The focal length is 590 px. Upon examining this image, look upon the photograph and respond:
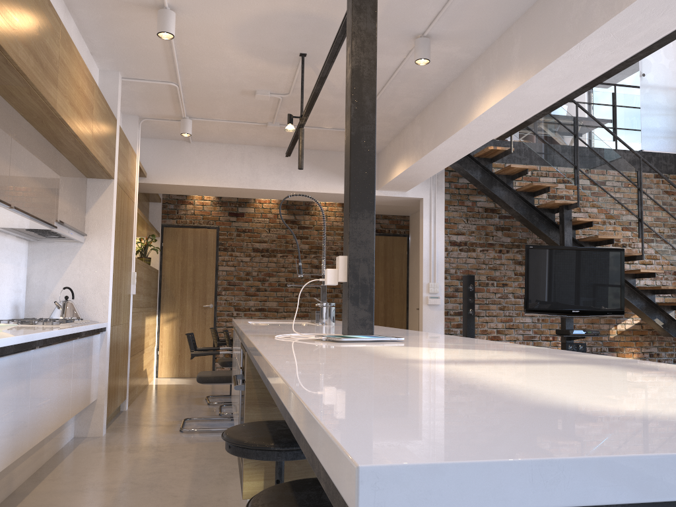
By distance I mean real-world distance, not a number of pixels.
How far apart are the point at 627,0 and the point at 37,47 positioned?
272 centimetres

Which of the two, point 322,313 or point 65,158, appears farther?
point 65,158

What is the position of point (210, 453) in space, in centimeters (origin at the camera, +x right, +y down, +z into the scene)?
(-87, 131, 402)

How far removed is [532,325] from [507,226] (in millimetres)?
1275

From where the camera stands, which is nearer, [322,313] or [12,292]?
[322,313]

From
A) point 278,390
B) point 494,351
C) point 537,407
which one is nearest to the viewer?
point 537,407

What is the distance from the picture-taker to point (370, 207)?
2.17 meters

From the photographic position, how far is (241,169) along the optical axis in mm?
6745

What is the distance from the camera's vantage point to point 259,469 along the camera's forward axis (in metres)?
2.22

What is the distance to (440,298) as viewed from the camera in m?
7.07

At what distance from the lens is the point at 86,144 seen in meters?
3.67

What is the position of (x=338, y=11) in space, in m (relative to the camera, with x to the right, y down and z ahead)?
(0.00, -1.58, 3.68)

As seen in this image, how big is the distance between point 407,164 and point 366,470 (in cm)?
567

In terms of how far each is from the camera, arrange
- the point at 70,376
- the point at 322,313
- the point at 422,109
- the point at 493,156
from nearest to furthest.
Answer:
the point at 322,313 < the point at 70,376 < the point at 422,109 < the point at 493,156

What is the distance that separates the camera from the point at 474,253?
7.23 metres

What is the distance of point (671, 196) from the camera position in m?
7.85

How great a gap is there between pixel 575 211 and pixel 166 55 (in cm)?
547

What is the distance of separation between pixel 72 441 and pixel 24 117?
241cm

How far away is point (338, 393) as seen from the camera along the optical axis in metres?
0.72

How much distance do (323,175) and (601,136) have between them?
3837 mm

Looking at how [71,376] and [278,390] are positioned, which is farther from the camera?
[71,376]

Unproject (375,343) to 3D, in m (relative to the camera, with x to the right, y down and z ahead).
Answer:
(0.11, 0.24, 1.74)

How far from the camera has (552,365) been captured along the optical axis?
1135 mm
